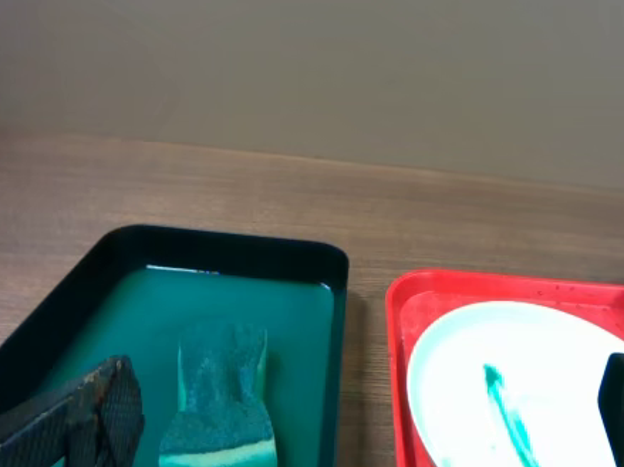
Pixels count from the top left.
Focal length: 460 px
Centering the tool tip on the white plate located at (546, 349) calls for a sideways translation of 12.9 cm to the right.
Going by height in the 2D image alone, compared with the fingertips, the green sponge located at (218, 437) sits lower.
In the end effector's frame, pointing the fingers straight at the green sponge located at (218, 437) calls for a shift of 7.5 cm to the left and 12.5 cm down.
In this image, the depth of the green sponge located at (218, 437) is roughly 22.5 cm.
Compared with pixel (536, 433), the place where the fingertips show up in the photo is higher.
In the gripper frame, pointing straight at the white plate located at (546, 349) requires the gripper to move down.
